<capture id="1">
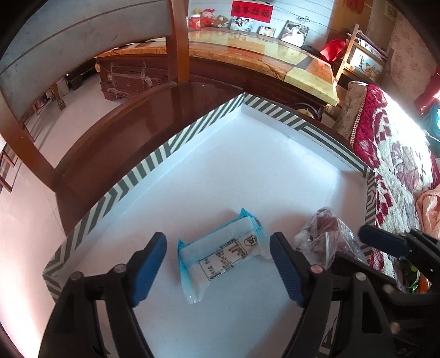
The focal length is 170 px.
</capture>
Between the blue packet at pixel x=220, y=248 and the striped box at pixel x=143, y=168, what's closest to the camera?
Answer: The blue packet.
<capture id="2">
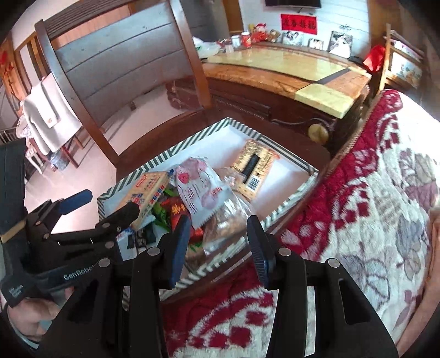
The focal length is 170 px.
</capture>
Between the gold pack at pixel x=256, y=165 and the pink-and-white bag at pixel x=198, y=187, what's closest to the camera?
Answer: The pink-and-white bag.
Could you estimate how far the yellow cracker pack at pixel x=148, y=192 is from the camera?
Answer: 22.1 centimeters.
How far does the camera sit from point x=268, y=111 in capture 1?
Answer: 21.1 centimeters.
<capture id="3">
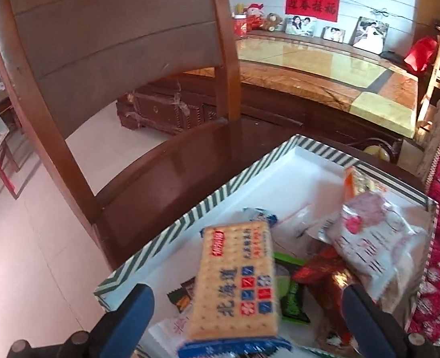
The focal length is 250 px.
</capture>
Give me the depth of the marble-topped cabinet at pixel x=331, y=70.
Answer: 71.9 centimeters.
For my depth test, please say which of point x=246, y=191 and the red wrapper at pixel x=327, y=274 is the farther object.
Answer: Point x=246, y=191.
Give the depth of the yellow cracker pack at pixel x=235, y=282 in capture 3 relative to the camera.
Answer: 15.1 centimeters.
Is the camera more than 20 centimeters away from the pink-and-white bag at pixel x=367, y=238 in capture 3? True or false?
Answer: False.
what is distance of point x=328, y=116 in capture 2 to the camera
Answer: 39.8 centimeters.
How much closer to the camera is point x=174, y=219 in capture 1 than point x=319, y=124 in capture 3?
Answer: 46.4 centimeters.
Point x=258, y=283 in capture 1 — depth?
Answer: 12.3 centimeters.
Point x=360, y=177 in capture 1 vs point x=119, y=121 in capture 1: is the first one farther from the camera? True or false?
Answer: False.
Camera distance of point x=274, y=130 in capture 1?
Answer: 21.9 centimeters.
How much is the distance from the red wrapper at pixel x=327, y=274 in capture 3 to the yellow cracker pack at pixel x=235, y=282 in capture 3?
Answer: 6.5 centimeters.
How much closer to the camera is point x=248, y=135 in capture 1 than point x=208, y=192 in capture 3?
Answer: 10.7 centimeters.
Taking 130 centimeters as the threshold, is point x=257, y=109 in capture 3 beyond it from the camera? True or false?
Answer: False.
